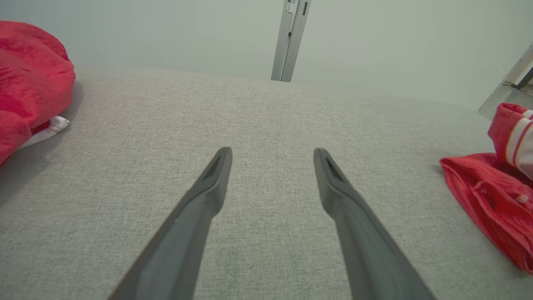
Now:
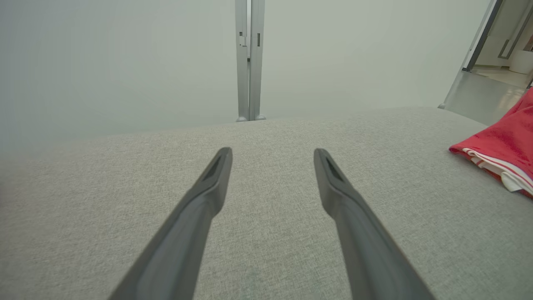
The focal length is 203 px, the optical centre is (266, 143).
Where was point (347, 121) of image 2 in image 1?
[372, 97]
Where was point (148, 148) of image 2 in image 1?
[198, 82]
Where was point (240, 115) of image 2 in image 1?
[272, 77]
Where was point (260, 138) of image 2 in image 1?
[291, 92]
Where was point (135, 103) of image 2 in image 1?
[182, 51]
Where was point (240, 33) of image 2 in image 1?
[289, 0]
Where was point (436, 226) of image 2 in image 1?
[424, 181]
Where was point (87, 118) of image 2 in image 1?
[138, 57]
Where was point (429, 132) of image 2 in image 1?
[447, 121]
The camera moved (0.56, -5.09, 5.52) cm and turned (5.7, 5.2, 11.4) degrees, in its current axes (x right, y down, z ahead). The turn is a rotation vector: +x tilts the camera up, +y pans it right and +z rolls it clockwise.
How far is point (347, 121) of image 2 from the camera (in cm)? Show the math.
In image 1: (372, 97)
Lens distortion: small
Without the rotation = (372, 97) rotated by (-5.7, -5.2, -11.4) degrees = (339, 102)
Shift in y = 102 - 121 = -19 px
Pixels from centre = 102 - 143 = -41 px
Depth = (focal length * move down - pixels from centre * move ahead) / shift = (203 * (-5.09) - (-41) * 5.52) / (-19) = (-1033.27 - (-226.32)) / (-19) = -806.95 / (-19) = 42.5 cm
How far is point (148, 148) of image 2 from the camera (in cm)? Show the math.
In image 1: (198, 82)
Lens distortion: small
Without the rotation = (198, 82) rotated by (-5.7, -5.2, -11.4) degrees = (170, 118)
Shift in y = 118 - 148 = -30 px
Pixels from centre = 118 - 143 = -25 px
Depth = (focal length * move down - pixels from centre * move ahead) / shift = (203 * (-5.09) - (-25) * 5.52) / (-30) = (-1033.27 - (-138)) / (-30) = -895.27 / (-30) = 29.8 cm
